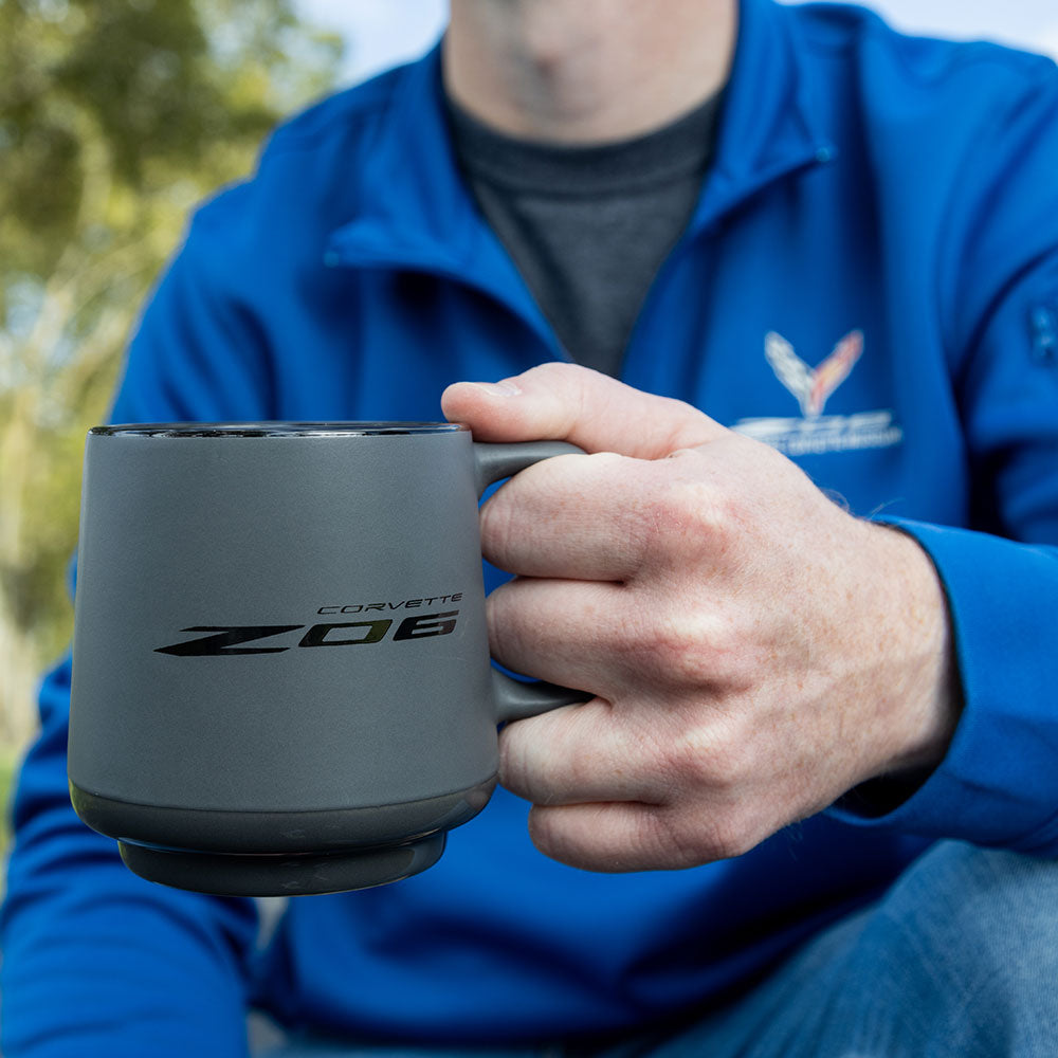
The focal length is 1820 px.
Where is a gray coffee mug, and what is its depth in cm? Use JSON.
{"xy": [285, 648], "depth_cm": 36.1}
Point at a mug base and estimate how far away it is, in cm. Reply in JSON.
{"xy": [283, 869], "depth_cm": 37.7}
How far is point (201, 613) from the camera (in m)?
0.363
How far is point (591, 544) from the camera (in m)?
0.396
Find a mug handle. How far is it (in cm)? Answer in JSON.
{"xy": [487, 475], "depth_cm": 39.8}
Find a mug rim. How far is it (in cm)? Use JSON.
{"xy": [275, 429], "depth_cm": 36.9}
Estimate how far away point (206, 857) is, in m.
0.379
